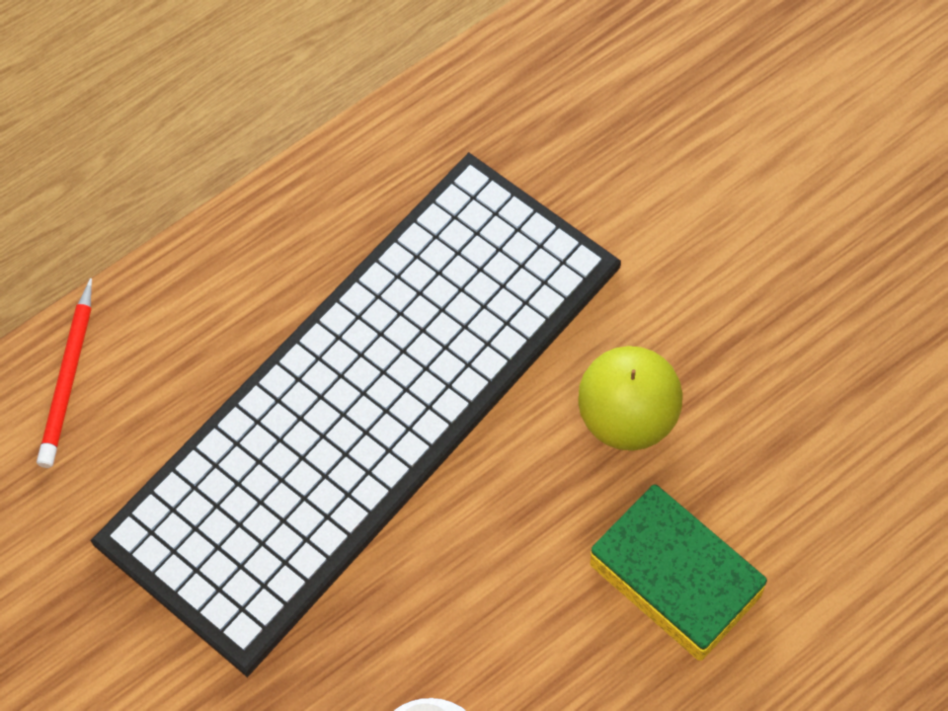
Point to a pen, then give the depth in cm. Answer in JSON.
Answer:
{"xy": [65, 380], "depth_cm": 121.1}

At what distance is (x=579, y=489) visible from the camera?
1.18m

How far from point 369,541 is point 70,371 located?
0.738 ft

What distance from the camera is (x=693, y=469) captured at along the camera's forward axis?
1.19 meters

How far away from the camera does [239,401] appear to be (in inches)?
47.15

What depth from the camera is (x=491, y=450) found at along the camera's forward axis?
1.19 metres

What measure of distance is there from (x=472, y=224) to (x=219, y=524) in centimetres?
25.8

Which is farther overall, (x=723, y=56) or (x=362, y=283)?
(x=723, y=56)

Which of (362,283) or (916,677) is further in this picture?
(362,283)

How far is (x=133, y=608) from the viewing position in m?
1.16

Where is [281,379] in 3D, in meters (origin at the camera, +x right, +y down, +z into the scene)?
(-0.121, 0.015, 1.200)

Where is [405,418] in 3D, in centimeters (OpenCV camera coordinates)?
(-4.3, 3.9, 118.7)

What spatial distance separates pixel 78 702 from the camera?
1.13m

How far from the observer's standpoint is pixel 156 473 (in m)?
1.18

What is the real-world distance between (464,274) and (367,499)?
166 mm

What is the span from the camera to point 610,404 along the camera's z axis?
1147 millimetres

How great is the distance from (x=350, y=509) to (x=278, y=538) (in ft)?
0.15
